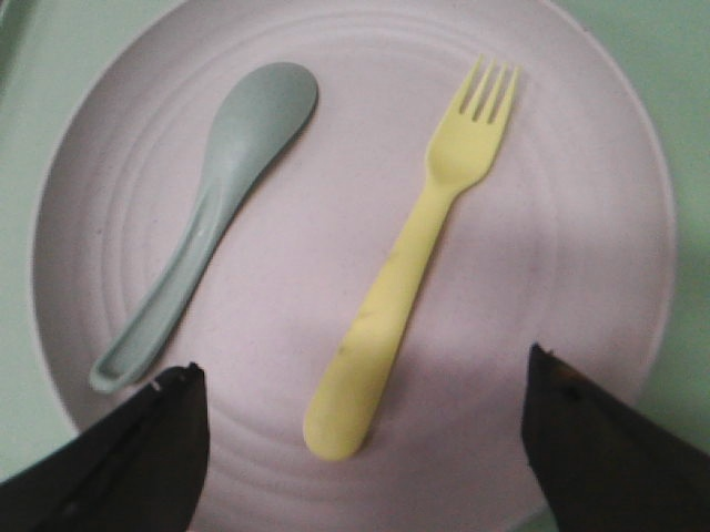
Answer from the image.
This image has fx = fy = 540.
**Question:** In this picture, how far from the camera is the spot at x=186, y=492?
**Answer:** about 10.5 centimetres

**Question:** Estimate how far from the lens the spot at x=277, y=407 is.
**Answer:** about 20.2 centimetres

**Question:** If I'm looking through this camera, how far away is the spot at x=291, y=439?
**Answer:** about 19.9 centimetres

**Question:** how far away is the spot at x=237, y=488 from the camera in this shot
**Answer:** about 19.5 centimetres

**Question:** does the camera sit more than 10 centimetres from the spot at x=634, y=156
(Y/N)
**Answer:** Y

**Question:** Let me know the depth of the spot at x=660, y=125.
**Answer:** about 21.6 centimetres

